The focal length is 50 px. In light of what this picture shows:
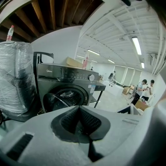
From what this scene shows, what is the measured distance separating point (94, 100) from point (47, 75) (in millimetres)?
1379

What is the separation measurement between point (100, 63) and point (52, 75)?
6.798 m

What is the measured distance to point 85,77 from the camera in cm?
46.6

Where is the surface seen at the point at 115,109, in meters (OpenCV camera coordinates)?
(1.263, 1.037, 1.612)

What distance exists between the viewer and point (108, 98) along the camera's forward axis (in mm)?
2386

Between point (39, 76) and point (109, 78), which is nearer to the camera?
point (39, 76)

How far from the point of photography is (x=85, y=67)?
0.563m

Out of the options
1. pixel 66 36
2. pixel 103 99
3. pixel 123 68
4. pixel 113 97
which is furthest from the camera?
pixel 123 68

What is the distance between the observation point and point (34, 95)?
594 millimetres

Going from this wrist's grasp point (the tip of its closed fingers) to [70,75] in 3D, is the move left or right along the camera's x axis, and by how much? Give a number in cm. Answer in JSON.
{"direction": "left", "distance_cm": 10.0}

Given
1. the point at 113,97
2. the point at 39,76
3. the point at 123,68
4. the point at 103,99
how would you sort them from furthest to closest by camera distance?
the point at 123,68, the point at 113,97, the point at 103,99, the point at 39,76

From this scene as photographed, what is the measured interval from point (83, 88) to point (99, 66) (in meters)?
6.431

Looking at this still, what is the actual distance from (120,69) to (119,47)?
3.595 m

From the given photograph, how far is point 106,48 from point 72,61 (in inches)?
122.27

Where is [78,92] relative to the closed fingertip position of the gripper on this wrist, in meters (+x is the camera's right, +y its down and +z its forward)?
(-0.044, 0.051, 0.399)

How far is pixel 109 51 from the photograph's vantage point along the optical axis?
3.041 m

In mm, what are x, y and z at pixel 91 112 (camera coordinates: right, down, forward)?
(15, 51, 77)

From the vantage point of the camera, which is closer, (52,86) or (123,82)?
(52,86)

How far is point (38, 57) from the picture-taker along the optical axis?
0.763 meters

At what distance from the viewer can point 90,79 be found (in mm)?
481

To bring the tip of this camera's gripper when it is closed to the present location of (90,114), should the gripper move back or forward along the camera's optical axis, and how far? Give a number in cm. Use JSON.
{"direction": "back", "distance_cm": 3.9}

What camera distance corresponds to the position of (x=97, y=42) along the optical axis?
2.404 meters

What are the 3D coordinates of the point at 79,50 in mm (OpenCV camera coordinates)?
(-246, -3039, 4044)

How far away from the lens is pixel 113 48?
249.8cm

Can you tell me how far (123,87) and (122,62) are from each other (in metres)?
2.634

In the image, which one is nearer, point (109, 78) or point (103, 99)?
point (103, 99)

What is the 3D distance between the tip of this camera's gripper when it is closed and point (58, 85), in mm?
344
